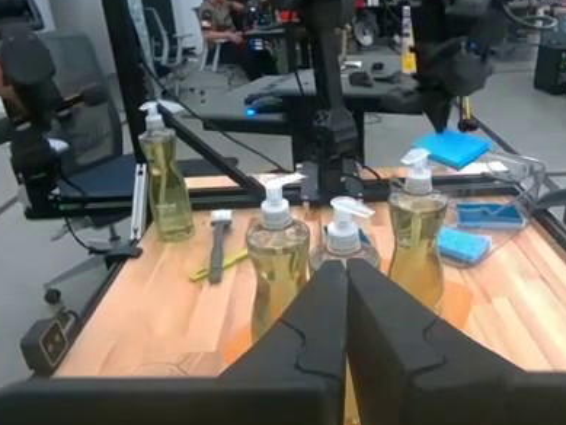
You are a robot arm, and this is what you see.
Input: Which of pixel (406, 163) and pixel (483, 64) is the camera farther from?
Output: Farther: pixel (483, 64)
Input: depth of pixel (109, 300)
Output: Depth: 71.7 cm.
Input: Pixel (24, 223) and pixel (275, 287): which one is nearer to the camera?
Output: It's pixel (275, 287).
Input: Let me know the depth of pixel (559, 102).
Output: About 450.3 cm from the camera.
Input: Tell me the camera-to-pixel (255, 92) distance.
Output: The depth is 151.4 cm.
